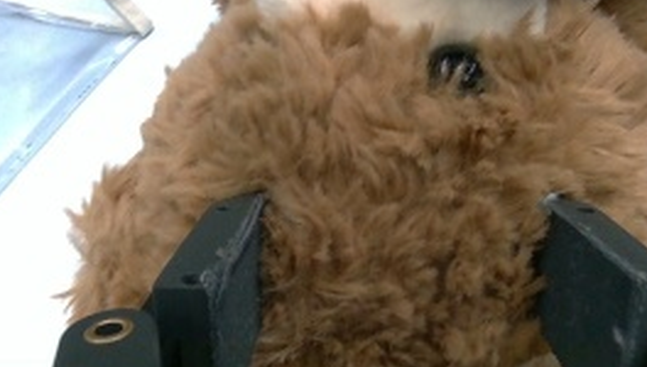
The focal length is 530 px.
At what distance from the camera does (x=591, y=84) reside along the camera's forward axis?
9.3 cm

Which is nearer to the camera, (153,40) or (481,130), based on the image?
(481,130)

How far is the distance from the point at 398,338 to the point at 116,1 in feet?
0.788

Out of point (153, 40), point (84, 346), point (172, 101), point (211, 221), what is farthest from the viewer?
point (153, 40)

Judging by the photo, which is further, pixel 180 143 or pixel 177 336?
pixel 180 143

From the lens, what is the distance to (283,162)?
0.093 meters

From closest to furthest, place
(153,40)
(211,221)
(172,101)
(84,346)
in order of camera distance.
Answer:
(84,346), (211,221), (172,101), (153,40)

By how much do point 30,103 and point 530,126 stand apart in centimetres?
24.3

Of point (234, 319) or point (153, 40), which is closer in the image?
point (234, 319)

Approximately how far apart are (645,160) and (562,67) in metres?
0.023

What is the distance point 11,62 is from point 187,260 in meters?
0.258

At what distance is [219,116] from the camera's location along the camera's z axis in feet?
0.322

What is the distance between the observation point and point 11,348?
0.183 meters

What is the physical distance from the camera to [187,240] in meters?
0.080

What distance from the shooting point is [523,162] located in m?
0.091

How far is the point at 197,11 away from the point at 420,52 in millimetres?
212

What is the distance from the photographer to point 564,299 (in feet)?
0.273

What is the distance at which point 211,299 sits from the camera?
6.8cm

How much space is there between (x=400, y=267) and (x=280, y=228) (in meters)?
0.022

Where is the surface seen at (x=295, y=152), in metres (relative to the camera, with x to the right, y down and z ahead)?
(-0.005, -0.005, 0.092)

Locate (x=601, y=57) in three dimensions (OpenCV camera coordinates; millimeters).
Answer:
(51, -23, 95)

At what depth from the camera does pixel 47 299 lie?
19.3 centimetres

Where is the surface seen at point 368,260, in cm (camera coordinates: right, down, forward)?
(0.8, 1.3, 9.1)
